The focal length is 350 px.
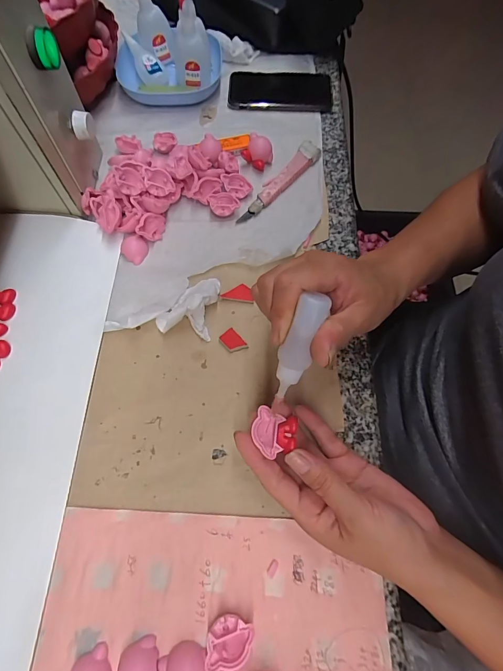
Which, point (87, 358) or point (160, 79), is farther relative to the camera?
point (160, 79)

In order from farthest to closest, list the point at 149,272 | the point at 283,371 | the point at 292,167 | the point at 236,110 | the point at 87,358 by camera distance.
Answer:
the point at 236,110 > the point at 292,167 > the point at 149,272 > the point at 87,358 > the point at 283,371

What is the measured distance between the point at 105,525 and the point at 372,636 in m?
0.213

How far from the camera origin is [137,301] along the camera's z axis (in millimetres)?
345

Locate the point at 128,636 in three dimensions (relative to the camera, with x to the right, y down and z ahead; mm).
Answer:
(-90, 216, 257)

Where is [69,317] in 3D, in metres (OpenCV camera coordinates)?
(-0.179, -0.019, 0.332)

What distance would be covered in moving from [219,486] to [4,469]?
0.580ft

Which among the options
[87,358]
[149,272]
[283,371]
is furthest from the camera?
[149,272]

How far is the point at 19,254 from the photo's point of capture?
346 millimetres

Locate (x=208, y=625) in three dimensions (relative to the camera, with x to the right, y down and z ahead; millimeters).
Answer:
(-32, 208, 260)

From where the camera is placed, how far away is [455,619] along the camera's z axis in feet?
0.794

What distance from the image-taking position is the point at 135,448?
30.0 cm

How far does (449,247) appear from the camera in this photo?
0.318m

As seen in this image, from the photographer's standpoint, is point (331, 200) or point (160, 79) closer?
point (331, 200)

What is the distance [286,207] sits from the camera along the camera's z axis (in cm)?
39.6

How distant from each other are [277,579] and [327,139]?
471 millimetres

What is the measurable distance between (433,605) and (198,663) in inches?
6.39

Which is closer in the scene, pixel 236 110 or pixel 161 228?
pixel 161 228

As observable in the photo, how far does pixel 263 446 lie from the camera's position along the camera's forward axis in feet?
0.873

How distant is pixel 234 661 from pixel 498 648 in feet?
0.558

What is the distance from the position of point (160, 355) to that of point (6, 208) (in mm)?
238

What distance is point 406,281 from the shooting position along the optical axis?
11.13 inches

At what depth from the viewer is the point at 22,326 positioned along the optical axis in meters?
0.317
